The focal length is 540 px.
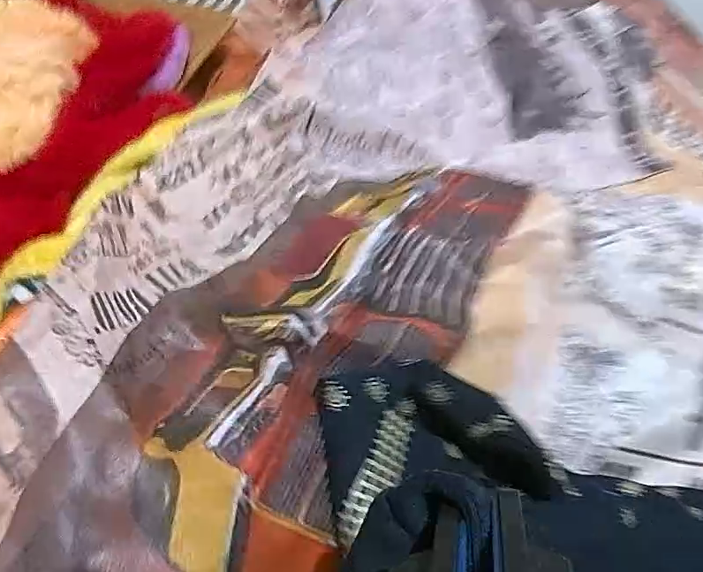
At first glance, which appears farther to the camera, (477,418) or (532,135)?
(532,135)

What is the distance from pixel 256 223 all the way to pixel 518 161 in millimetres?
210

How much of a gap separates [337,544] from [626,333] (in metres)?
0.187

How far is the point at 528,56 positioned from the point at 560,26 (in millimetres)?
72

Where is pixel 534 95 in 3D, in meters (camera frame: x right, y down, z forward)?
(0.137, -0.156, 0.397)

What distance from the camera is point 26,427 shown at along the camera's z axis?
14.4 cm

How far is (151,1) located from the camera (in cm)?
57.8

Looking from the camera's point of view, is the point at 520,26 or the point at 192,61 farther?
the point at 192,61

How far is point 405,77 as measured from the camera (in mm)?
377

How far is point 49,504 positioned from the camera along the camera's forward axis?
13.7 cm

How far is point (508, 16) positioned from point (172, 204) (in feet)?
1.111

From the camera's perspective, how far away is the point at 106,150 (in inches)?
12.71

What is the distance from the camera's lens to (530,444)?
200 millimetres

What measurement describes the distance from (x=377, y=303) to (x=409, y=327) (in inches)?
0.71

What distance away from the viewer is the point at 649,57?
0.446 meters

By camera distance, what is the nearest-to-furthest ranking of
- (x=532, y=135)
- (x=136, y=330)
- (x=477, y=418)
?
(x=136, y=330)
(x=477, y=418)
(x=532, y=135)

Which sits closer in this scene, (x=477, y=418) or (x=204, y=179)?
(x=477, y=418)

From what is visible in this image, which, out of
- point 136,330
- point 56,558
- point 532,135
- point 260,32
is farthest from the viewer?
point 260,32

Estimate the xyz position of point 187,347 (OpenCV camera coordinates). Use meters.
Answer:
(-0.061, 0.020, 0.194)

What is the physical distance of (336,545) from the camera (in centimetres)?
17.8

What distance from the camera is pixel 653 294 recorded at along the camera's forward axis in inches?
10.29

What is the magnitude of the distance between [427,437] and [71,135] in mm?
283

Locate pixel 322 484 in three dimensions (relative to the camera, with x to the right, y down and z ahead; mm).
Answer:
(-12, 71, 189)
